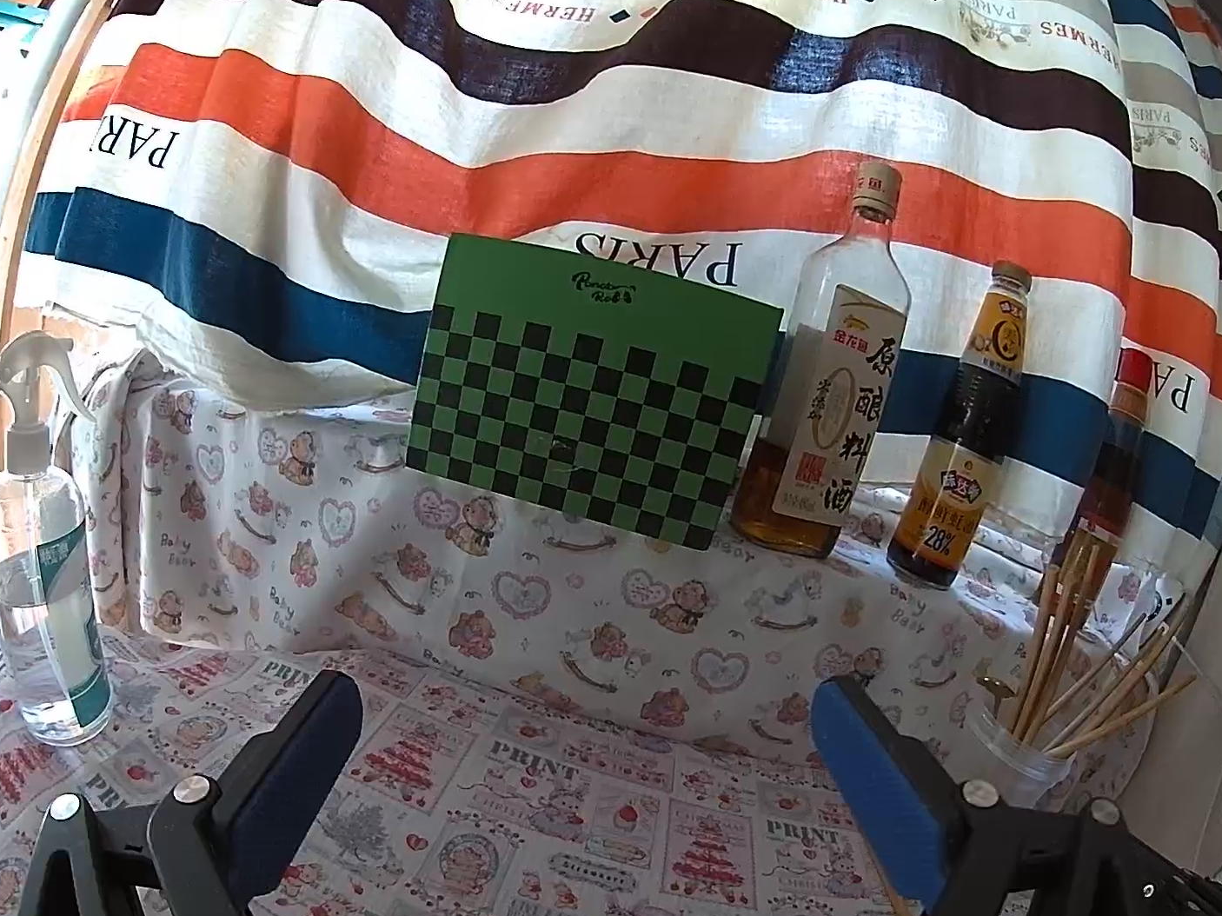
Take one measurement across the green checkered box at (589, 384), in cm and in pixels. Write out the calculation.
True span ≈ 13.0 cm
Opposite edges: (558, 510), (620, 263)
Span in the image = √((620 - 558)² + (510 - 263)²) = 255 px
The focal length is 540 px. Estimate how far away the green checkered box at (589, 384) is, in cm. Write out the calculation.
Distance from the camera = focal length × true span / span in the image = 540 × 13.0 / 255 = 27.5 cm
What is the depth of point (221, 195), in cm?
25.6
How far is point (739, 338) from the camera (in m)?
0.237
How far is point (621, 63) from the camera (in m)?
0.239
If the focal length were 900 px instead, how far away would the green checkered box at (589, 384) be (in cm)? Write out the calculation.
Distance from the camera = focal length × true span / span in the image = 900 × 13.0 / 255 = 45.9 cm
